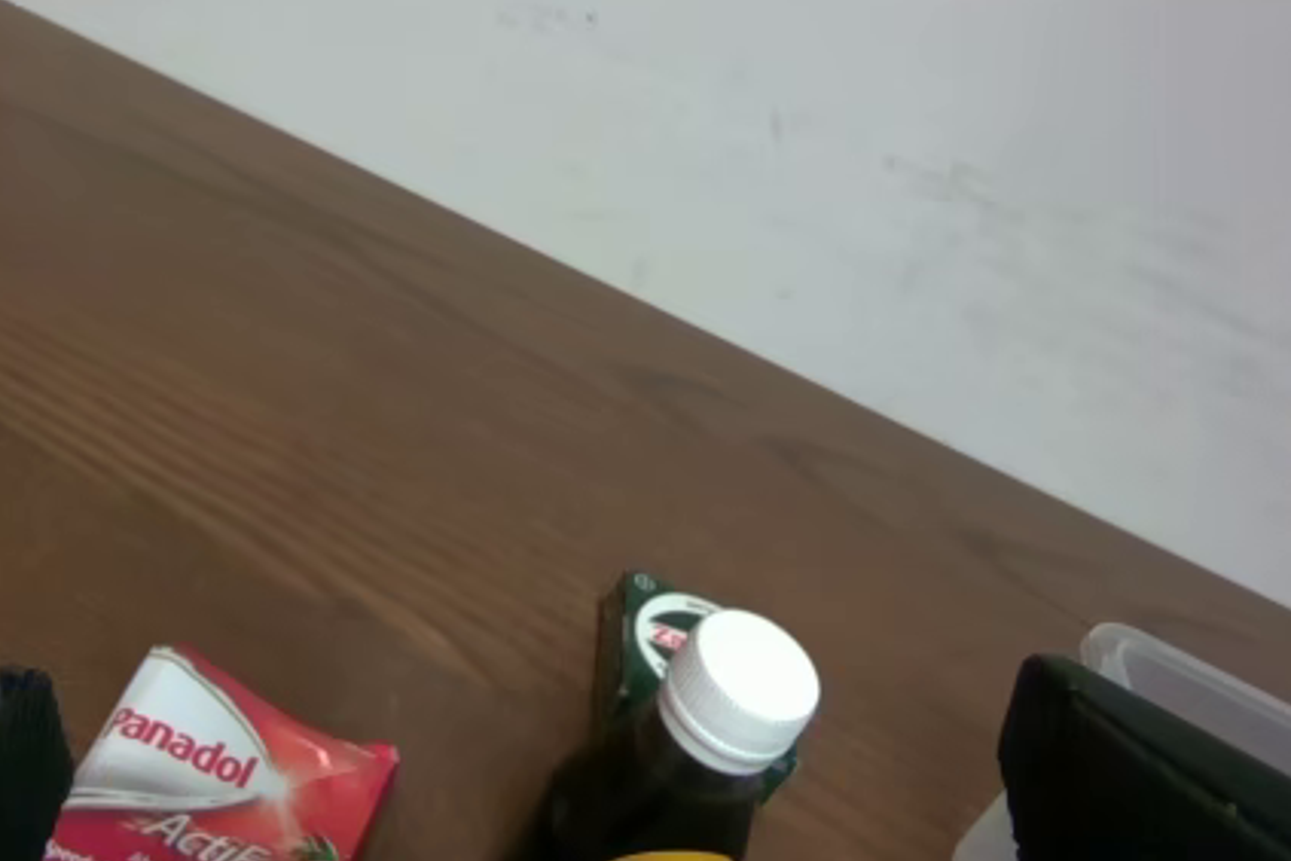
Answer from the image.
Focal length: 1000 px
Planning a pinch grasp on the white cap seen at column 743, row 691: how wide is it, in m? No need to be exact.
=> around 0.03m
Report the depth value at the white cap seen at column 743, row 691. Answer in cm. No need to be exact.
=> around 20cm
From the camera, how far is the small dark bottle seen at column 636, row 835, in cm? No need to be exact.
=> around 22cm
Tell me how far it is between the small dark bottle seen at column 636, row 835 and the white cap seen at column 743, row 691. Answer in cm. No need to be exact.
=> around 4cm
